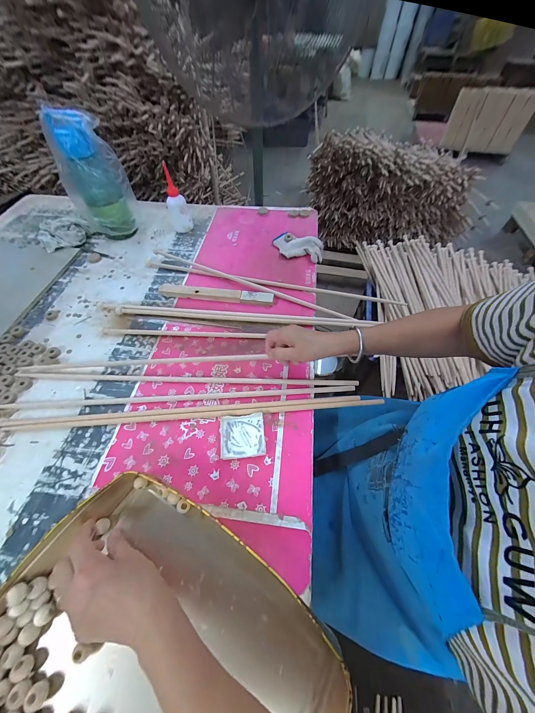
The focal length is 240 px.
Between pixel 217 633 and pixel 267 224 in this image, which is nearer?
pixel 217 633

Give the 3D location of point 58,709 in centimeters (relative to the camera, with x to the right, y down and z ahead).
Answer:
(-22.8, 38.5, 26.5)

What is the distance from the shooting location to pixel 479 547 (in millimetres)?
196

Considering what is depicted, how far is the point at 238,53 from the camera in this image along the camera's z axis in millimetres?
1159

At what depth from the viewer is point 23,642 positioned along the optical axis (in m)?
0.279

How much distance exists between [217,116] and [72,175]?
165.2 centimetres

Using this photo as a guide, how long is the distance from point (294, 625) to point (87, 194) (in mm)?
996

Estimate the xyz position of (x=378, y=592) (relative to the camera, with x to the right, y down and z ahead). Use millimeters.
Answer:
(165, 350, 360)

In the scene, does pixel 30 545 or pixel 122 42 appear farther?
pixel 122 42

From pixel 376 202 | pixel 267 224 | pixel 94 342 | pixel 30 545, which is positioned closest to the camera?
pixel 30 545

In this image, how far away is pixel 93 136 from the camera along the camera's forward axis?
587 millimetres

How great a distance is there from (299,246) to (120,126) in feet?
3.463

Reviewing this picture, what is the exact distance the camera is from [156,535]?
1.131 feet

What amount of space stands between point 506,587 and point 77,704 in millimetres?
445

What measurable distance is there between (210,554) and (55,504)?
0.258 meters

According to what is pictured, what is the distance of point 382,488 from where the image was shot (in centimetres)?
36.2

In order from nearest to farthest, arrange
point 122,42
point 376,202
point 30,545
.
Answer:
1. point 30,545
2. point 122,42
3. point 376,202

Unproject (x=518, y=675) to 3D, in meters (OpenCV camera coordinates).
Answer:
(0.156, 0.198, 0.151)

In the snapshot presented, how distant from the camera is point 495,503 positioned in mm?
197

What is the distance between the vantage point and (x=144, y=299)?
2.060 feet

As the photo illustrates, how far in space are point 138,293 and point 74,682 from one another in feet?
2.160

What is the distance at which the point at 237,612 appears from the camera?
30.0 centimetres

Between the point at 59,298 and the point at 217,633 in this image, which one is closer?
the point at 217,633
